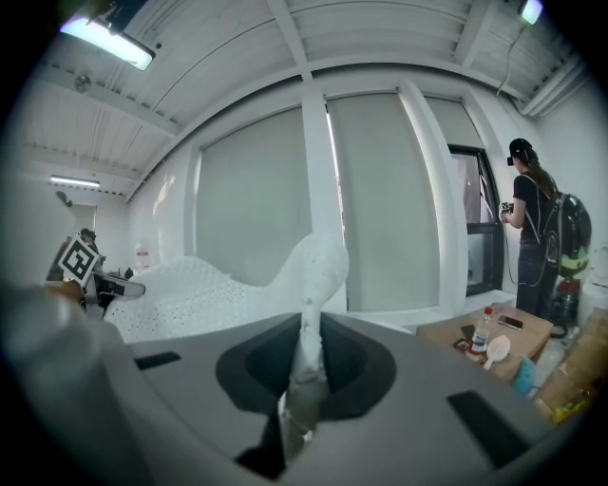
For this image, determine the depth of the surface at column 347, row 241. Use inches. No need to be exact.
44 in
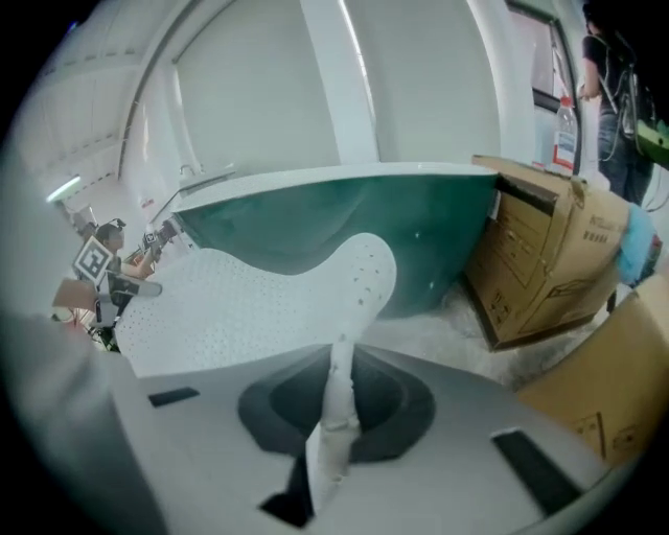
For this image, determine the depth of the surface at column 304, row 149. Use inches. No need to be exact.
37 in
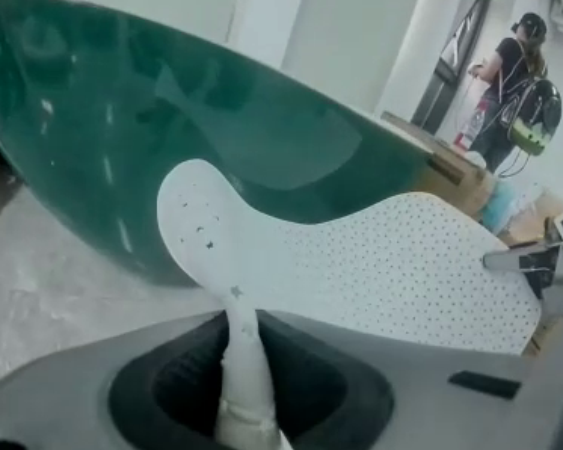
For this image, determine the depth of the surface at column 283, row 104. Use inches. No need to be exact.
10 in
